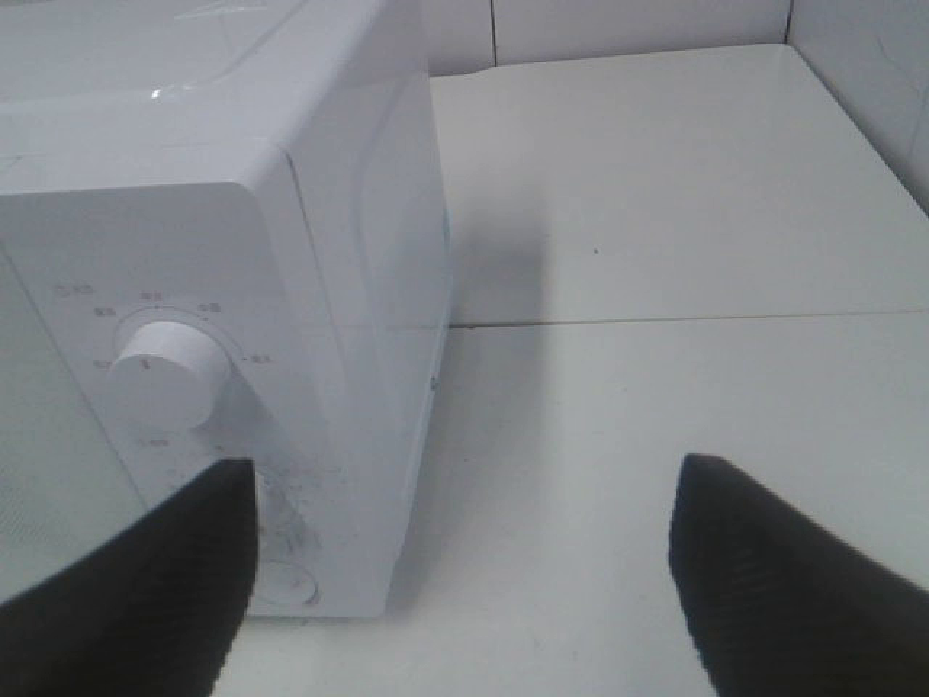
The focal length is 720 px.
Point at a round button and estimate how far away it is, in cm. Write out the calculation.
Position in the image: (166, 381)
Edge pixels: (121, 353), (216, 398)
Apparent size = √((216 − 121)² + (398 − 353)²) = 105 px
True size ≈ 3.4 cm
Depth = focal length × true size ÷ apparent size = 720 × 3.4 ÷ 105 = 23.3 cm
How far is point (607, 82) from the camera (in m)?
0.941
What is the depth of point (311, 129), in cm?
26.6
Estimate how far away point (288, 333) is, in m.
0.254
